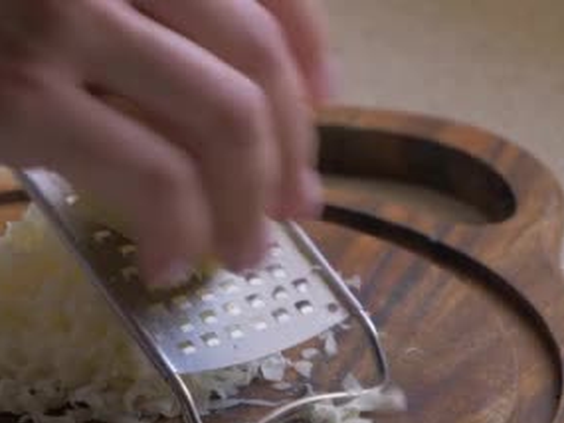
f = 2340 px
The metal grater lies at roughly 0.67 metres from the camera.
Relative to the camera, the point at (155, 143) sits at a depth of 0.57 metres.
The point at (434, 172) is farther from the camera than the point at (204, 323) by 0.18 metres.
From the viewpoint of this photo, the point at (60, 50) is 0.56 metres away.
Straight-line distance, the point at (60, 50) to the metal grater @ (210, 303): 0.12 metres.
